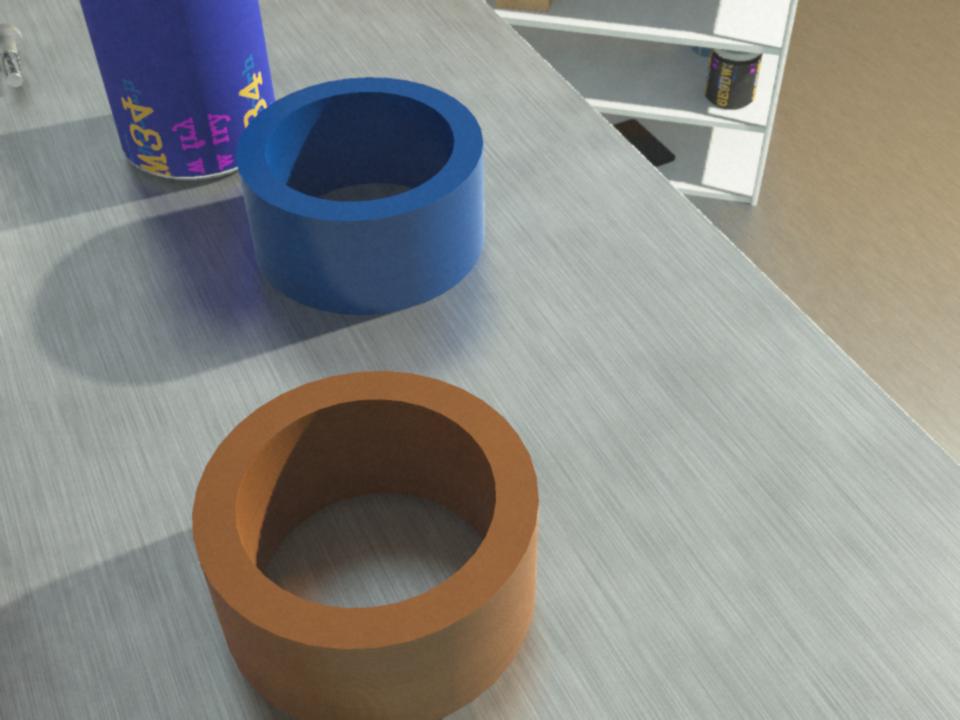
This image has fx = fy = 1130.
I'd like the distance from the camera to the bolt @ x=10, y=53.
22.8 inches

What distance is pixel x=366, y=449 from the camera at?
14.7 inches

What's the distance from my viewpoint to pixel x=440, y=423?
14.0 inches

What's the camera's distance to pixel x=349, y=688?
12.2 inches

